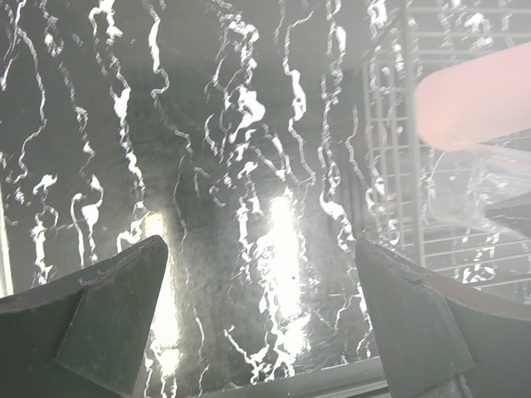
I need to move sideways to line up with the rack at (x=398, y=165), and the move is 6.0 inches to the right.
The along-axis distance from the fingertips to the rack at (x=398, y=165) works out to 7.6 inches.
